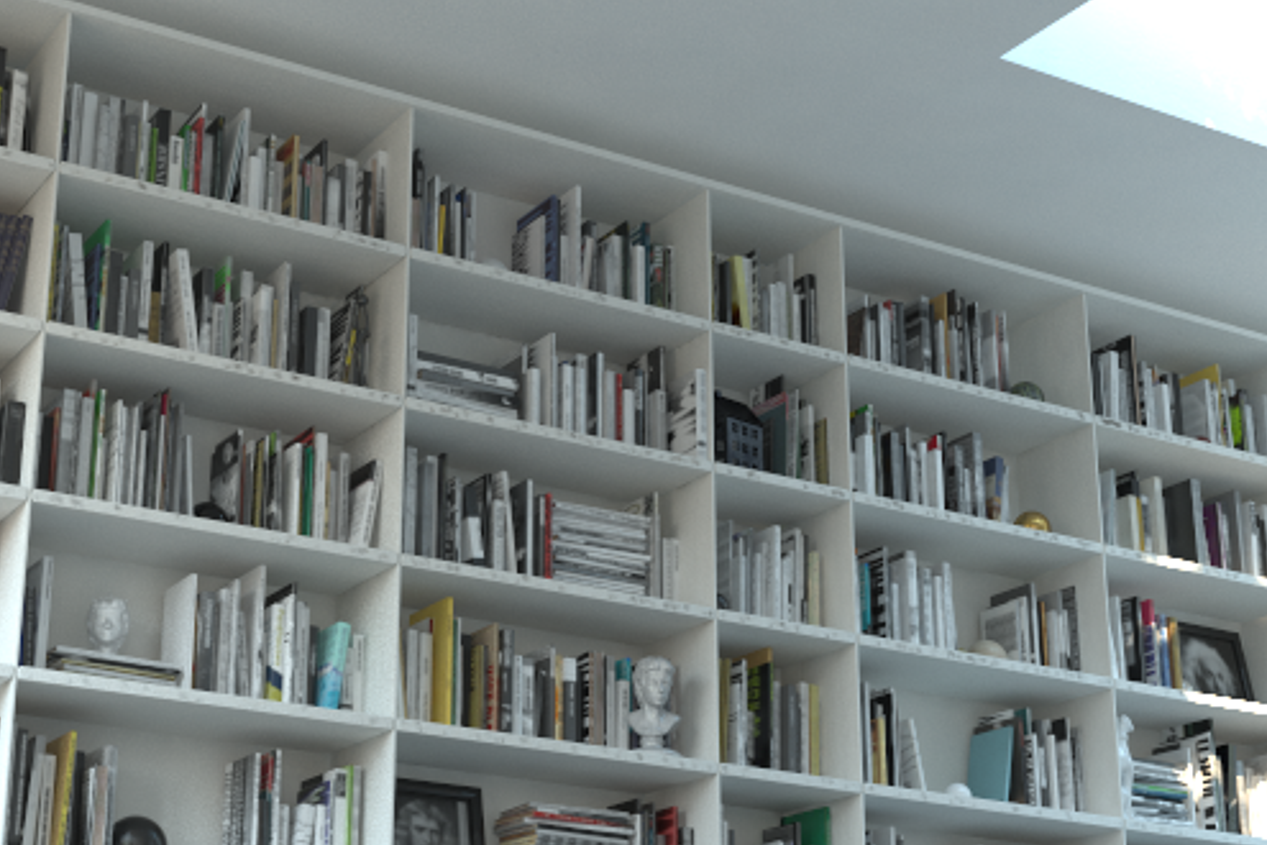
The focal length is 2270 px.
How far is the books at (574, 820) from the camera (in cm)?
522.9
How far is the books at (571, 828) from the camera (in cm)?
523.1
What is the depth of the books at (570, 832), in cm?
522.3
